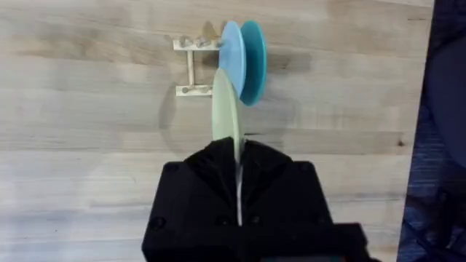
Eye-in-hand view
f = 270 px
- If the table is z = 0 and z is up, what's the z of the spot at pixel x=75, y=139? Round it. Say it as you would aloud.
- zero inches
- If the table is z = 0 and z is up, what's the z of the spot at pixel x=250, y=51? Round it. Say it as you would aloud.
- three inches
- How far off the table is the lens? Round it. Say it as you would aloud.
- seventeen inches
